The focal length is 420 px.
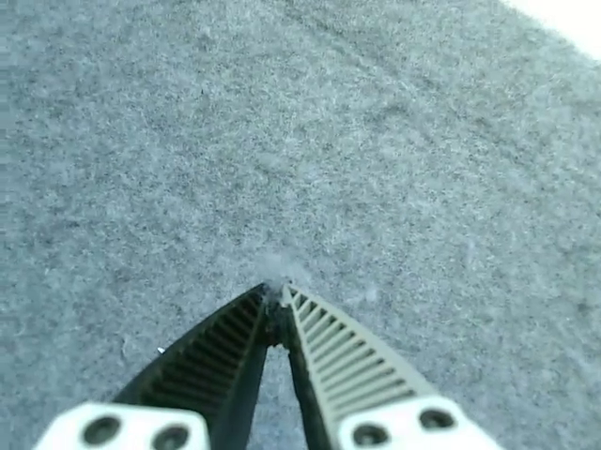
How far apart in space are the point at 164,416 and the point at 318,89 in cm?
15.5

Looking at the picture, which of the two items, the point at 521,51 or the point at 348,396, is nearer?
the point at 348,396

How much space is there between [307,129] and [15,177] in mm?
129

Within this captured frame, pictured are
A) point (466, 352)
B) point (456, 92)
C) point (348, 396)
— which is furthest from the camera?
point (456, 92)

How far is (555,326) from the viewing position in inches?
6.61

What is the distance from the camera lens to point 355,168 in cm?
18.3

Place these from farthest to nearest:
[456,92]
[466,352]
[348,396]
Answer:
[456,92] → [466,352] → [348,396]

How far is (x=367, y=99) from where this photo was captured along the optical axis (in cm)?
19.0

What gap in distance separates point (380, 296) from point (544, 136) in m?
0.101

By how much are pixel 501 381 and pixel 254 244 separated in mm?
111

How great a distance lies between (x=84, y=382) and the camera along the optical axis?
169mm

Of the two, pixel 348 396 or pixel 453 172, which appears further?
pixel 453 172

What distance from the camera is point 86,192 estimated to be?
0.184 m

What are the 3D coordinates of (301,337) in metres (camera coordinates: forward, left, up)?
(0.103, 0.000, -0.027)

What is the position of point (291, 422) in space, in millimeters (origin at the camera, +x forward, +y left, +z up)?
(160, 4, -73)

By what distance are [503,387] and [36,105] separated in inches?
9.11

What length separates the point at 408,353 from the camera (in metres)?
0.166

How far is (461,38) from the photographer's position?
196 mm

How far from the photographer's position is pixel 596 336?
16.7 cm

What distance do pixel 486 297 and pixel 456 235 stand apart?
27 mm

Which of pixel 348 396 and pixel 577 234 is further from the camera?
pixel 577 234

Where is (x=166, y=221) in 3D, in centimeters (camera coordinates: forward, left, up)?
(18.1, 5.7, 0.3)

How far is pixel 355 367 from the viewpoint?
0.297 ft
